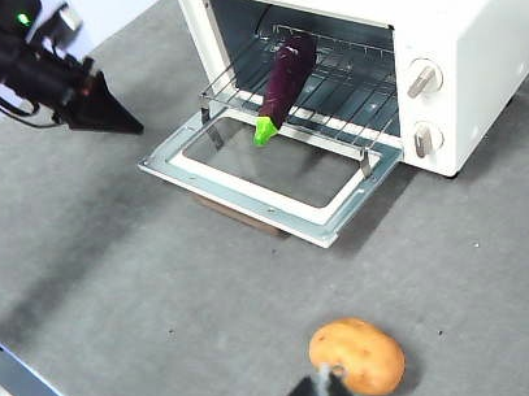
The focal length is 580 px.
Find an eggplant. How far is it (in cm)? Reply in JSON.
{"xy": [287, 83], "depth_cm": 68.0}
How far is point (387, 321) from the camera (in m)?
0.589
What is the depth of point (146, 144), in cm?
81.6
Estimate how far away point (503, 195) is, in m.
0.658
